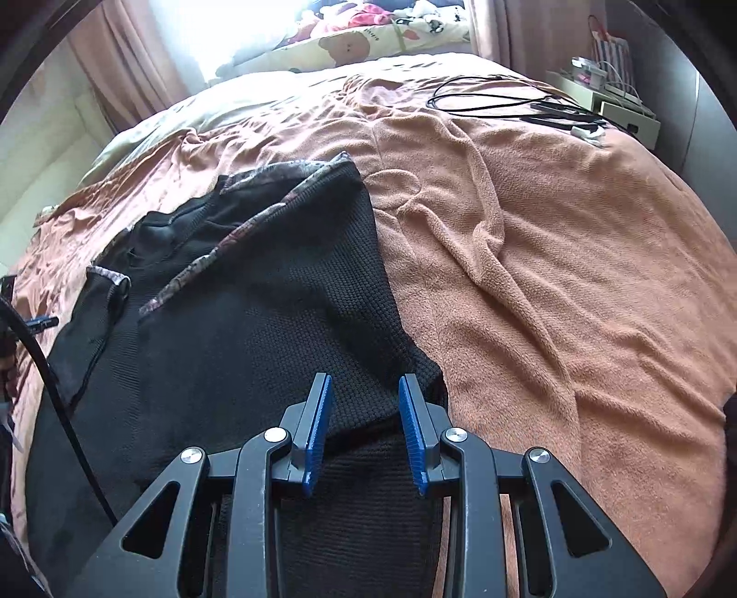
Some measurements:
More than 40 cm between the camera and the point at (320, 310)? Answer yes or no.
No
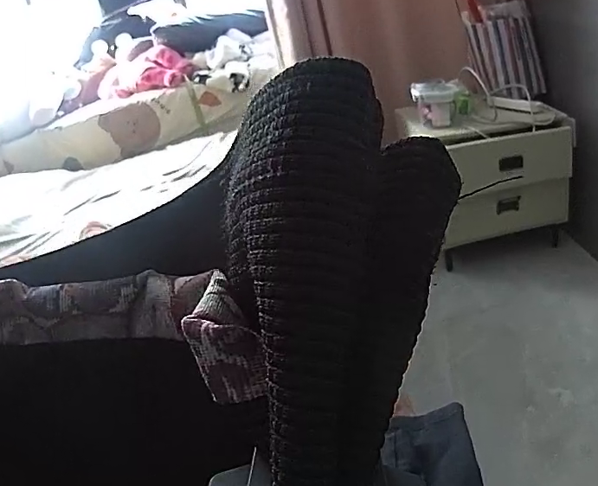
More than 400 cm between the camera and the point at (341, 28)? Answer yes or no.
No
